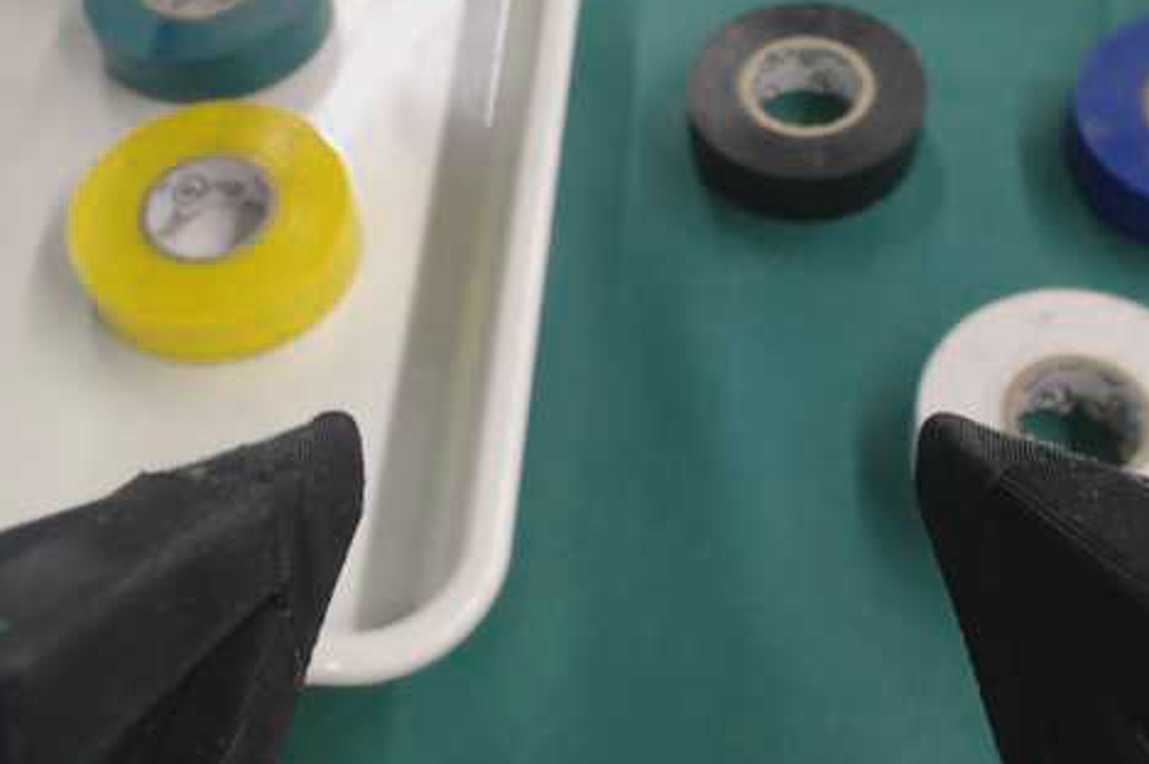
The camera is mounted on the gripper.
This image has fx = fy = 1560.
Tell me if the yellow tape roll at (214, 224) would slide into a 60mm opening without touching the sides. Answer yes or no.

no

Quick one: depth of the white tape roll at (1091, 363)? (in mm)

384mm

